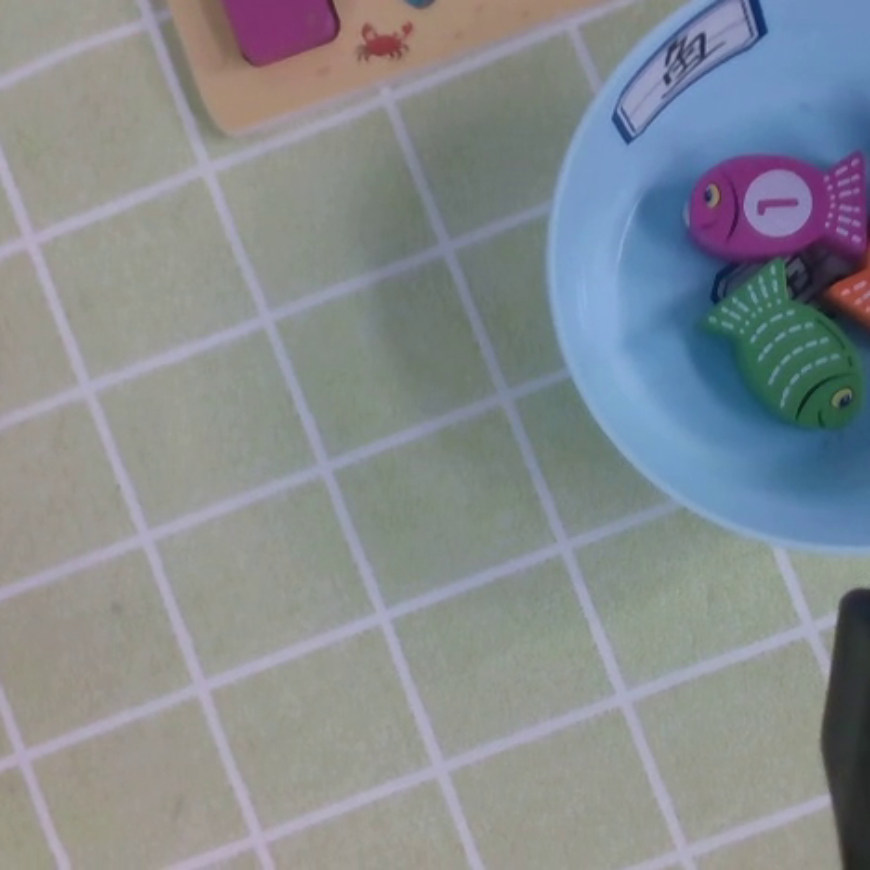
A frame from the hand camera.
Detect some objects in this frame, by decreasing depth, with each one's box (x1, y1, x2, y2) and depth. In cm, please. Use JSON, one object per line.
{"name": "purple toy fish", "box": [684, 152, 868, 262], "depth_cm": 25.4}
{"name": "green toy fish", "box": [705, 258, 864, 429], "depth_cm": 25.3}

